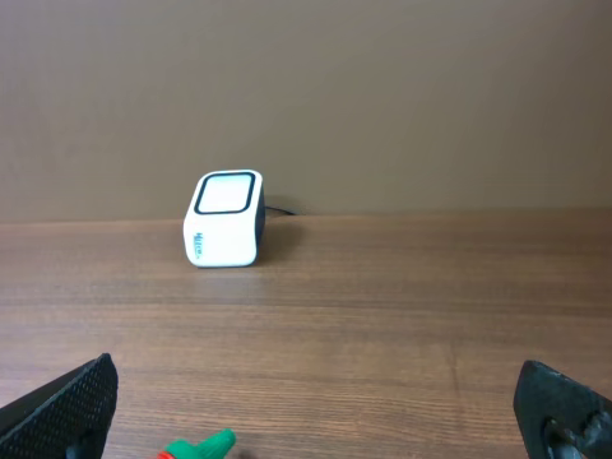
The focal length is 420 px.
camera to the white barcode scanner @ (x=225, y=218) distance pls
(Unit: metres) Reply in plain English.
0.499 metres or so.
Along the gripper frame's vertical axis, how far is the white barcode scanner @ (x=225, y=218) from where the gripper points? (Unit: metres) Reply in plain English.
It's 0.126 metres down in the gripper's frame.
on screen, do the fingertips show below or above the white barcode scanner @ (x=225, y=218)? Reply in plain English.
In the picture, the fingertips are below the white barcode scanner @ (x=225, y=218).
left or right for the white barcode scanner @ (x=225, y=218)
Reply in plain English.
That's left.
